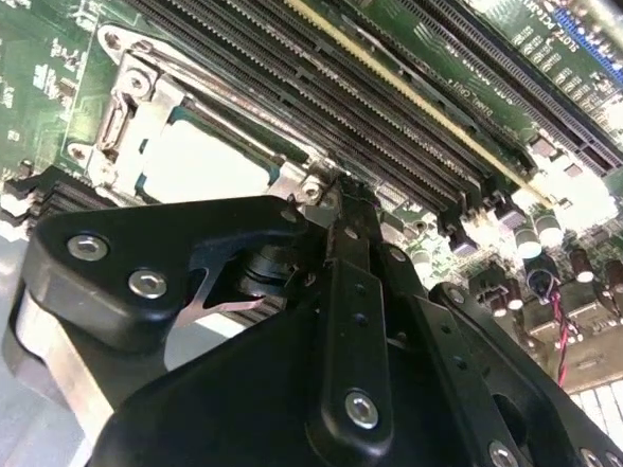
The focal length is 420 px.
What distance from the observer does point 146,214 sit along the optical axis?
3.37 inches

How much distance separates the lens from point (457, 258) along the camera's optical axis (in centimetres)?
17.5

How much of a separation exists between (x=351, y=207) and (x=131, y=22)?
90mm

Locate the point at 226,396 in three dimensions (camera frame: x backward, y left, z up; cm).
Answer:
(-6.3, 1.3, -2.4)

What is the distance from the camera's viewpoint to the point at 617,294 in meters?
0.164

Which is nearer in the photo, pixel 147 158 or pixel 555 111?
pixel 555 111

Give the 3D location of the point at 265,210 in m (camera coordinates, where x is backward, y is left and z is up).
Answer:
(-0.108, 0.012, 0.006)

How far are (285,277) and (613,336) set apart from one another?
0.139 m

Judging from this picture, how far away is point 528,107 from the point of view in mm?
118

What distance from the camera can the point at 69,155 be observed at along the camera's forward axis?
0.561 ft

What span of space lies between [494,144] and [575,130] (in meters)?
0.024

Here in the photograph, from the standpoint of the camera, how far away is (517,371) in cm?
9.5

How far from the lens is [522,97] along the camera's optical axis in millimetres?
115

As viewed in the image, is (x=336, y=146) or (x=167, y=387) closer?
(x=167, y=387)

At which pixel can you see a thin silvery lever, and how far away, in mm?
(210,84), 136 mm

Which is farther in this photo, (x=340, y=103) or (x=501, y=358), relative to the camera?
(x=340, y=103)

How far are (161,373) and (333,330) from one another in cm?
3.0

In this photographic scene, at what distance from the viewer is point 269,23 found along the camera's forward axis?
119mm
